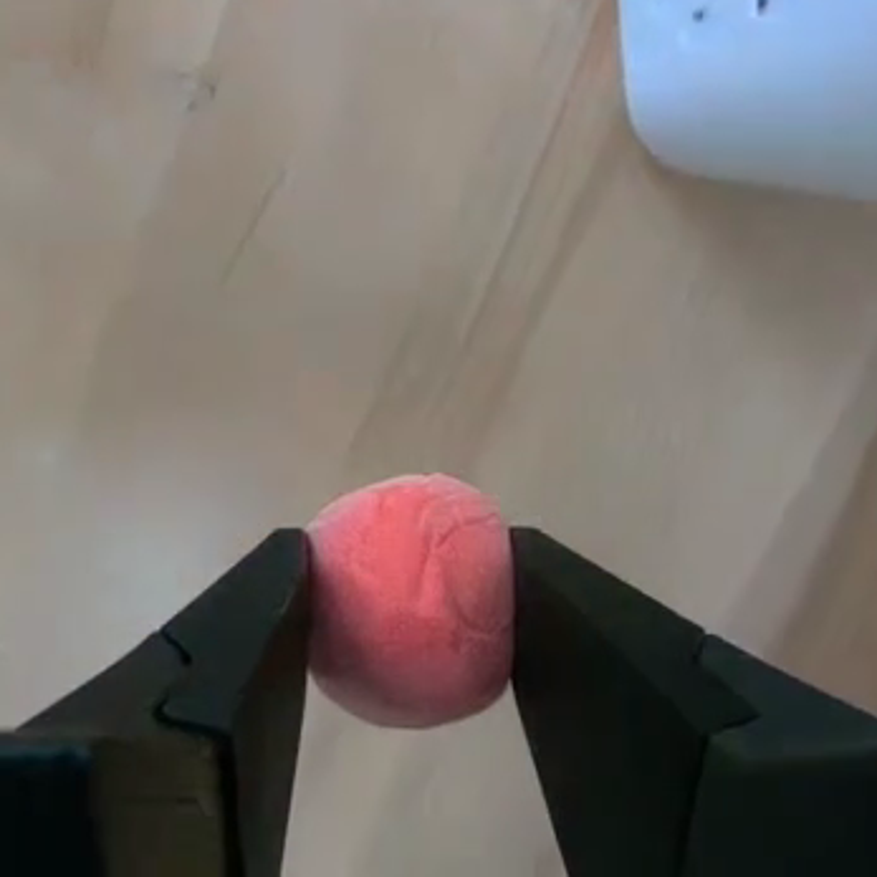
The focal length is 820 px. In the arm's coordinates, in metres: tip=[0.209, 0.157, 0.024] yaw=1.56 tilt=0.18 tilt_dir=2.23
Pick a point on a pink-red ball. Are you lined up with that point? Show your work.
Pink-red ball: pixel (408, 590)
Spot straight below the gripper: (420, 572)
Offset right in the picture ≈ -0.005 m
Offset up in the picture ≈ 0.004 m
Picture right, in the arm's axes = (cos(yaw), sin(yaw)) = (cos(1.56), sin(1.56)) = (0.011, 1.000)
Picture up, in the arm's axes = (-sin(yaw), cos(yaw)) = (-1.000, 0.011)
Move = offset right * picture right + offset up * picture up = -0.005 * (0.011, 1.000) + 0.004 * (-1.000, 0.011) = (-0.004, -0.005) m
Goal = tip + move = (0.209, 0.157) + (-0.004, -0.005) = (0.205, 0.152) m
Distance to move = sqrt((-0.004)^2 + (-0.005)^2) = 0.006 m
Lined up (within 0.02 m)? 0.006 < 0.02, so yes
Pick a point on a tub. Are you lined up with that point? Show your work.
Tub: pixel (870, 82)
Spot straight below the gripper: (420, 572)
Offset right in the picture ≈ 0.036 m
Offset up in the picture ≈ 0.057 m
Picture right, in the arm's axes = (cos(yaw), sin(yaw)) = (cos(1.56), sin(1.56)) = (0.011, 1.000)
Picture up, in the arm's axes = (-sin(yaw), cos(yaw)) = (-1.000, 0.011)
Move = offset right * picture right + offset up * picture up = 0.036 * (0.011, 1.000) + 0.057 * (-1.000, 0.011) = (-0.057, 0.037) m
Goal = tip + move = (0.209, 0.157) + (-0.057, 0.037) = (0.152, 0.194) m
Distance to move = sqrt((-0.057)^2 + 0.037^2) = 0.068 m
Lined up (within 0.02 m)? 0.068 >= 0.02, so no
